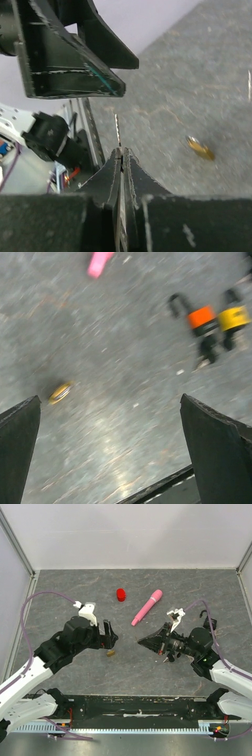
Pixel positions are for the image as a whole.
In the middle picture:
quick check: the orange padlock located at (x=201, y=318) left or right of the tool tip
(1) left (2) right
2
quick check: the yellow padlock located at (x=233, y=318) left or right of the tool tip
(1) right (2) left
1
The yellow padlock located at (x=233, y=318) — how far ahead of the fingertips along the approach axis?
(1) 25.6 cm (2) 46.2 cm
1
